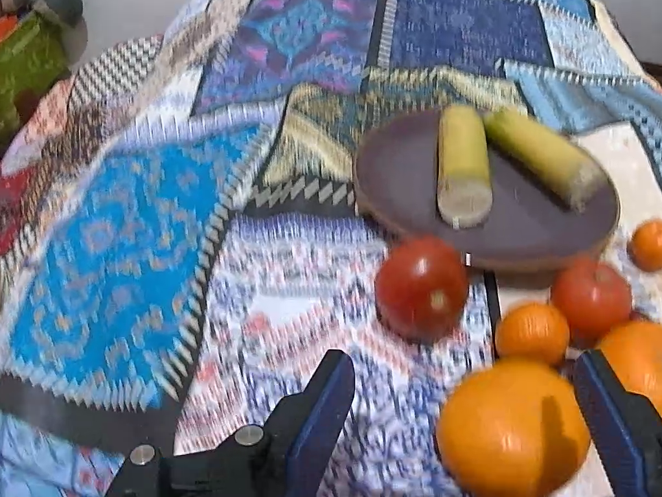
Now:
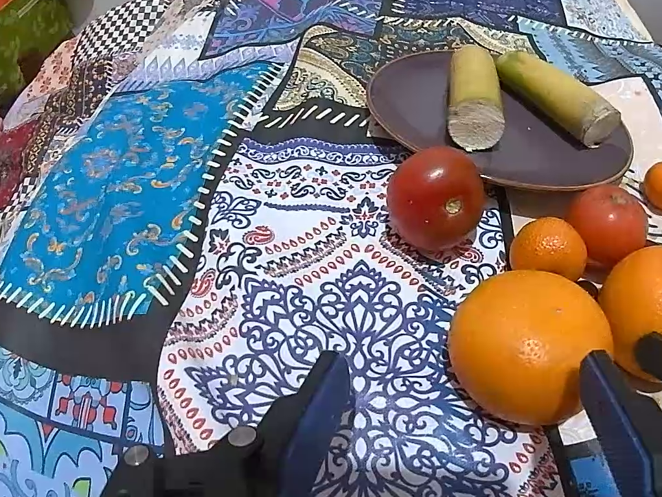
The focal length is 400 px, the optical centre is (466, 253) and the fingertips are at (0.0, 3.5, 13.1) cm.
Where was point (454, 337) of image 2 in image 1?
[442, 428]
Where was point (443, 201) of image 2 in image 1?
[428, 293]
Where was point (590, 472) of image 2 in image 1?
out of view
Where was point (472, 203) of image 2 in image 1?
[457, 292]
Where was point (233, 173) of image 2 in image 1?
[227, 256]
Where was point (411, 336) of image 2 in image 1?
[403, 422]
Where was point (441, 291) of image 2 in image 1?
[430, 374]
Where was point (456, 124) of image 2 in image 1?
[444, 198]
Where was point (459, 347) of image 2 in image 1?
[446, 440]
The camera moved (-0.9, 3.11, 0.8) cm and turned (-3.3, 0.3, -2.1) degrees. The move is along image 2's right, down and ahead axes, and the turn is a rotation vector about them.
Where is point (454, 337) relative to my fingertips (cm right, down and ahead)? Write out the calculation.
Match in image 1: (442, 428)
Lens distortion: too large to triangulate
Estimated depth ≈ 14.3 cm
Right of the camera = (x - centre x) × depth / focal length = (454 - 466) × 14.3 / 400 = -0.4 cm
Down from the camera = (y - centre y) × depth / focal length = (337 - 253) × 14.3 / 400 = 3.0 cm
Offset = (right, down, depth) - fingertips = (-0.4, 3.0, 14.3) - (0.0, 3.5, 13.1) = (-0.4, -0.5, 1.2) cm
Between the fingers? maybe
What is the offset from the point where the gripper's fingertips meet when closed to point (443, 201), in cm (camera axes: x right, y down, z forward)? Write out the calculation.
Match in image 1: (428, 293)
Lens distortion: small
With the camera's turn undone = (428, 293) rotated by (3.3, -0.3, 2.1) degrees = (425, 268)
Parallax in y = 268 - 201 = 67 px
Pixels from centre = 268 - 253 = 15 px
Depth = (focal length × move down - pixels from centre × move ahead) / parallax = (400 × 3.11 - 15 × 0.8) / 67 = (1244 - 12) / 67 = 1232 / 67 = 18.4 cm
Right of the camera = (x - centre x) × depth / focal length = (443 - 466) × 18.4 / 400 = -1.1 cm
Down from the camera = (y - centre y) × depth / focal length = (201 - 253) × 18.4 / 400 = -2.4 cm
Offset = (right, down, depth) - fingertips = (-1.1, -2.4, 18.4) - (0.0, 3.5, 13.1) = (-1.1, -5.9, 5.3) cm
Between the fingers? no
